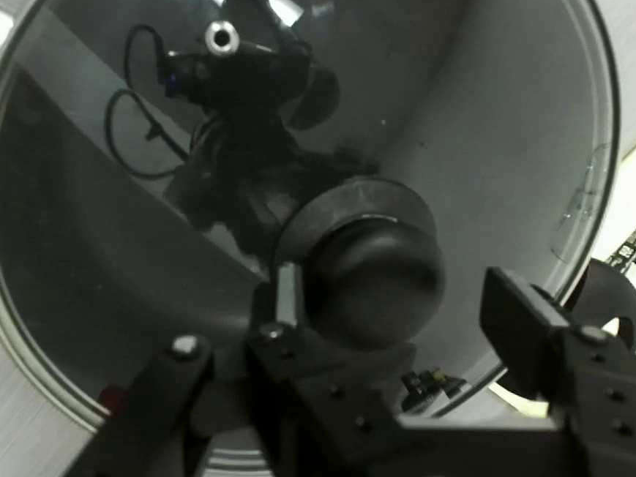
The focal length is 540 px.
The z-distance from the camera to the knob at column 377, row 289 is 6.8 inches.
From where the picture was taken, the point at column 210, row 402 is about 4.3 inches away.
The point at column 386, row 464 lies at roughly 3.0 inches from the camera.
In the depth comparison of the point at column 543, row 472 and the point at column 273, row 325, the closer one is the point at column 543, row 472.
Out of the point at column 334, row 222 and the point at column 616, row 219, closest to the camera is the point at column 334, row 222.
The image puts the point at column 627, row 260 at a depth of 15.8 inches.
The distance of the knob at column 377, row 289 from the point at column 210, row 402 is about 3.1 inches.
